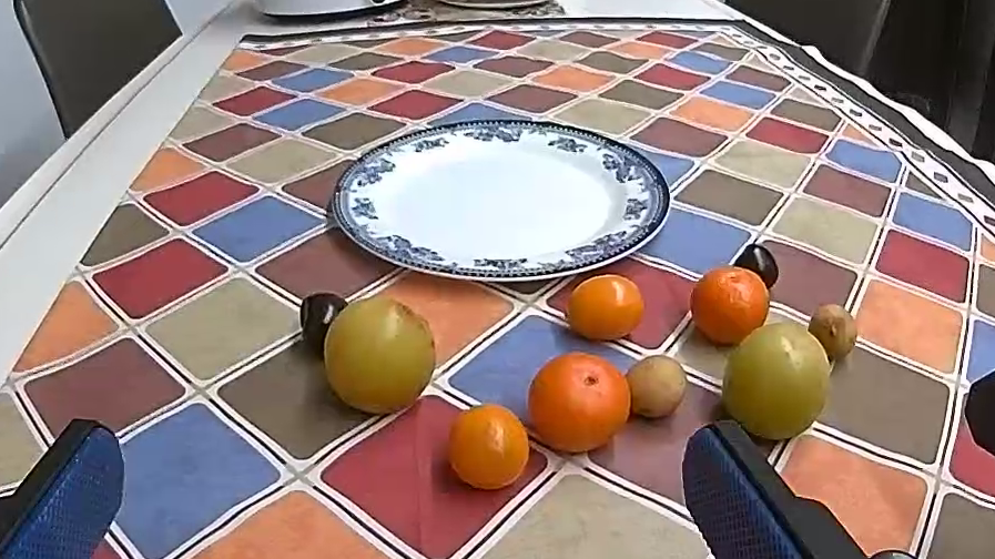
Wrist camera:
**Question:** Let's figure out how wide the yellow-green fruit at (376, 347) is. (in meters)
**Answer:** 0.047m

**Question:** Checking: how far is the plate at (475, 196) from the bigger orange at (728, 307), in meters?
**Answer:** 0.201m

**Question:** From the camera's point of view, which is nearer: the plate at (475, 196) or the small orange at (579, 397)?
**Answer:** the small orange

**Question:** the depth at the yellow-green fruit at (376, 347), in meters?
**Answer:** 0.275m

